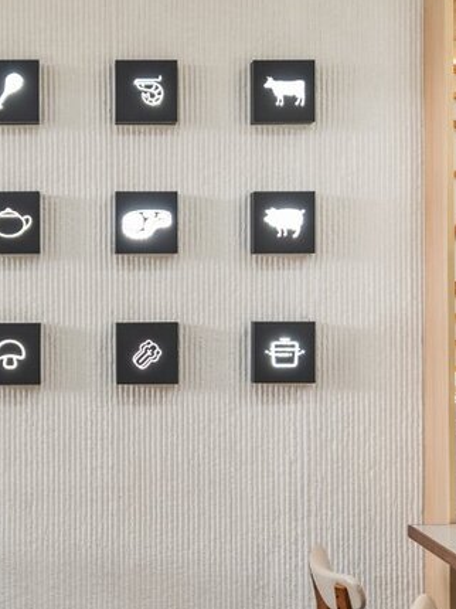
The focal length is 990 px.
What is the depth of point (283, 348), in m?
3.576
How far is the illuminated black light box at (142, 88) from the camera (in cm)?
356.2
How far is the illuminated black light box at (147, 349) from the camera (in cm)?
356.8
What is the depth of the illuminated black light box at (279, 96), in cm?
356.8
